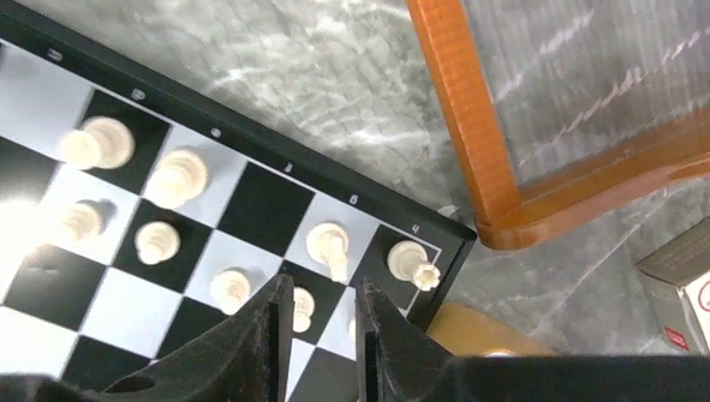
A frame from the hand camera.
What distance separates the surface at 508,262 from the camera?
A: 11 inches
B: 7 inches
Answer: A
6 inches: is the surface at 144,17 farther than that from the camera?
A: No
B: Yes
Answer: B
Could you estimate how far the surface at 157,210 is from the camera?
A: 8 inches
B: 5 inches
Answer: A
